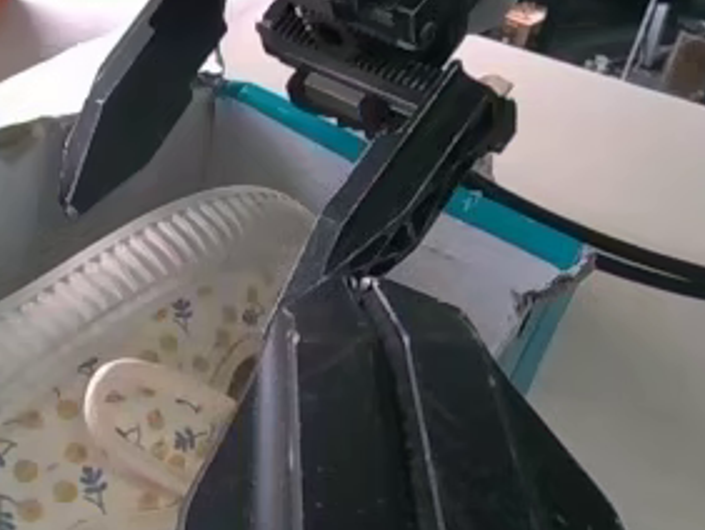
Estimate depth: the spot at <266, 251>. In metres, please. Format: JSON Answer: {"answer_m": 0.254}
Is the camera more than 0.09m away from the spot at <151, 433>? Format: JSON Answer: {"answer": true}
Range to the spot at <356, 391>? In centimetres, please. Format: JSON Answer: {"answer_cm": 6.9}
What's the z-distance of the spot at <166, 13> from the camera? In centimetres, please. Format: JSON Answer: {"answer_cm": 24.2}
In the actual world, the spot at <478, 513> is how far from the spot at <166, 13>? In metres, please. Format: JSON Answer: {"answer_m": 0.204}
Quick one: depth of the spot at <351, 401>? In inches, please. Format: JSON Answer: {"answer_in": 2.7}
